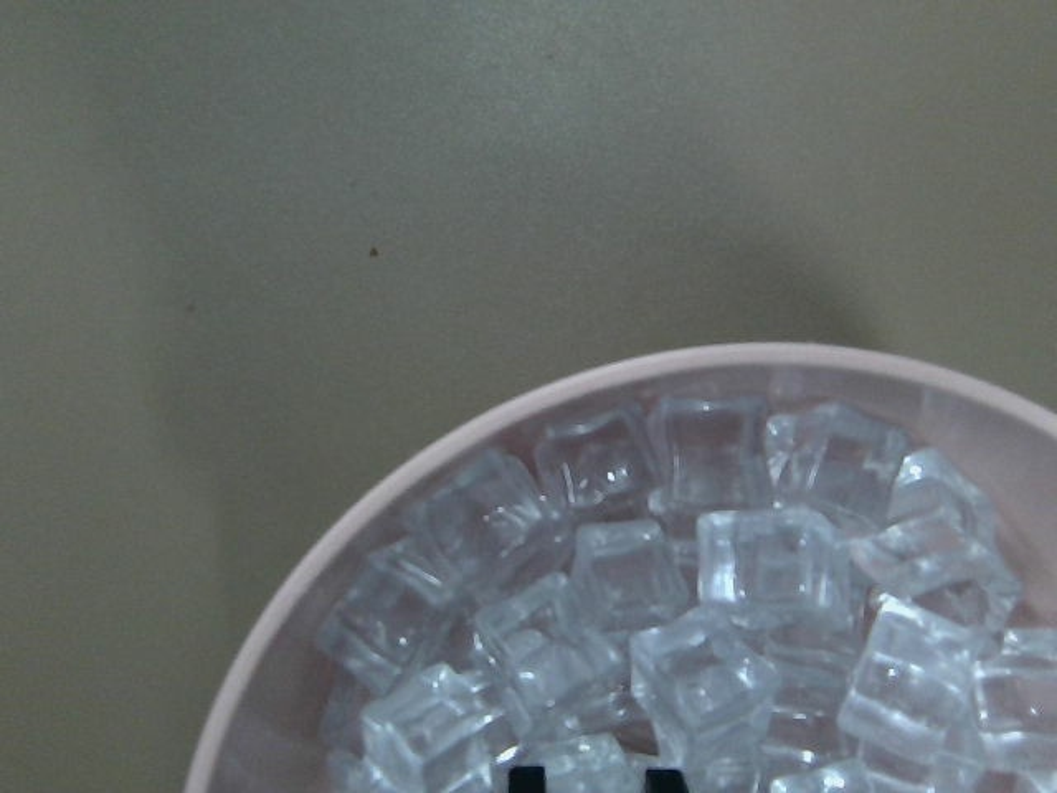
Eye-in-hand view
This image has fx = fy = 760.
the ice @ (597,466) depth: 7 in
